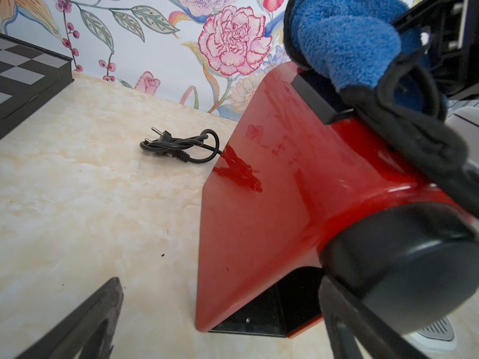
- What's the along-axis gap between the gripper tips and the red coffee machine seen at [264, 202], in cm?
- Roughly 5.7 centimeters
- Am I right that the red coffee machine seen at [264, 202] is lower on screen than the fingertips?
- No
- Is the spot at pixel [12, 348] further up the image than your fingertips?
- No
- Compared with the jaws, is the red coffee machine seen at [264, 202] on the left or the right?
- Right
